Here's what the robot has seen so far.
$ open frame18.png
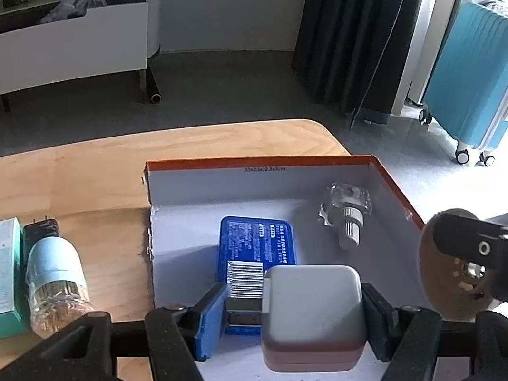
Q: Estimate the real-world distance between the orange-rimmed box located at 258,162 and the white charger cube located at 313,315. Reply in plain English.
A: Looks like 22.1 cm.
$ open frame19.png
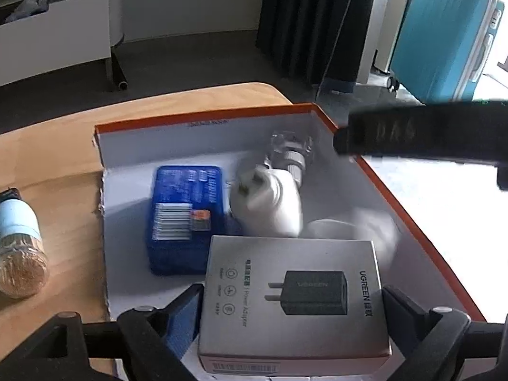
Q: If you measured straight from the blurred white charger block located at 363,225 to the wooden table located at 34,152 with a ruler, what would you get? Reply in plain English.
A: ~36.3 cm
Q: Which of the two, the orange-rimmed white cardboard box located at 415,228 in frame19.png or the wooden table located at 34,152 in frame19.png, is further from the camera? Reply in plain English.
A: The wooden table.
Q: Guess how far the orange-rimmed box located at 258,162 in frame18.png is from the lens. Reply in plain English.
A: The depth is 32.5 cm.
